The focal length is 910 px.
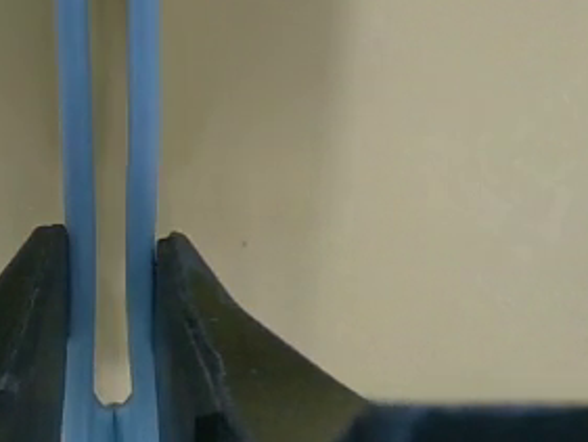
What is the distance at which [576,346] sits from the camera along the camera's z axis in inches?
7.21

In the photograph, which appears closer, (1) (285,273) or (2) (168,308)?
(2) (168,308)

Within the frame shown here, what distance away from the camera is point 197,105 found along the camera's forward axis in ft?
0.52

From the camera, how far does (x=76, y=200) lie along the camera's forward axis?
0.15m

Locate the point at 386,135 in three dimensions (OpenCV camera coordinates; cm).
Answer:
(1.5, -1.5, 16.4)

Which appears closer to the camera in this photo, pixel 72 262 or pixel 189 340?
pixel 189 340

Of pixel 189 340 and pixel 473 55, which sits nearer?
pixel 189 340

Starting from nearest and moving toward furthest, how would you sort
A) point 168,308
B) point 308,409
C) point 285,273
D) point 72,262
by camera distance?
point 308,409
point 168,308
point 72,262
point 285,273

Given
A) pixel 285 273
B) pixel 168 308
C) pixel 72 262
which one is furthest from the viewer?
pixel 285 273

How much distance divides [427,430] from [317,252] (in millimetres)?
135

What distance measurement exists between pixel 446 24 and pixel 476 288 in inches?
1.95

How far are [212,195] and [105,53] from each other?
33 mm

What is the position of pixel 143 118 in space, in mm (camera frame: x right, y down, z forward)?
(-25, -17, 146)

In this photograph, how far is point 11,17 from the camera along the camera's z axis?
5.79 inches

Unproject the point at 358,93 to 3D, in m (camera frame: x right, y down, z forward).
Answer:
(0.011, -0.022, 0.160)

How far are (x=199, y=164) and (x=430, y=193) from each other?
0.04 metres

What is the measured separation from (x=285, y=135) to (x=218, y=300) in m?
0.06

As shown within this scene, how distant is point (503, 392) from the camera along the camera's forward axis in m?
0.18

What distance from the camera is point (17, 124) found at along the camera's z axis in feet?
0.51

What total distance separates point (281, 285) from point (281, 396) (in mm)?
88

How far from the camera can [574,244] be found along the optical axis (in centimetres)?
17.5

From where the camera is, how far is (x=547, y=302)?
0.587 ft

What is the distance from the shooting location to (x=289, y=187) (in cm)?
16.5
